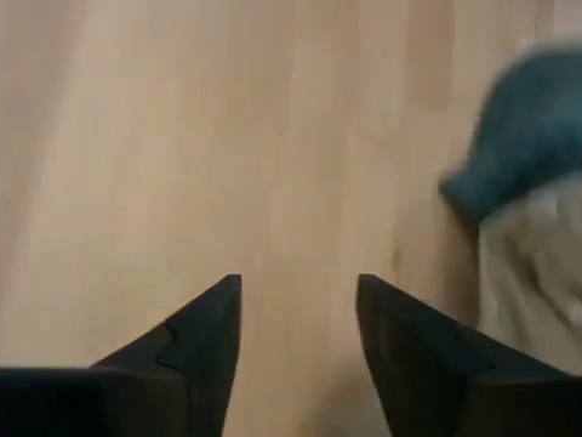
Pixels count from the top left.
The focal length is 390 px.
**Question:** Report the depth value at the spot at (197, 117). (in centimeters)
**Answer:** approx. 25.8cm

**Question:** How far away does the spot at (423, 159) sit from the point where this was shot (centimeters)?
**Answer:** approx. 32.1cm

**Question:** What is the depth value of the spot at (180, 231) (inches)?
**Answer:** approx. 9.4in

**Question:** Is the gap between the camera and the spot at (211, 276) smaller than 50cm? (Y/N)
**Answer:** Y

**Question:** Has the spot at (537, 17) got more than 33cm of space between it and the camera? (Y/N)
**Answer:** Y

